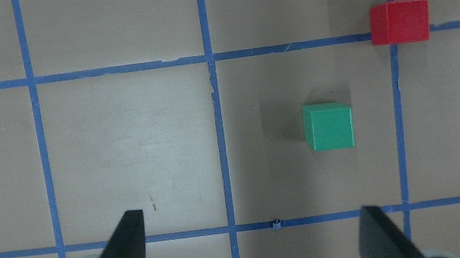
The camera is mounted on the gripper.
Seen from the gripper's frame, the fingertips reach the red block located at <398, 21> by moving 0.190 m to the right, 0.109 m up and 0.255 m forward.
The gap between the jaw tips and the green block located at <328, 121> is about 0.284 m.
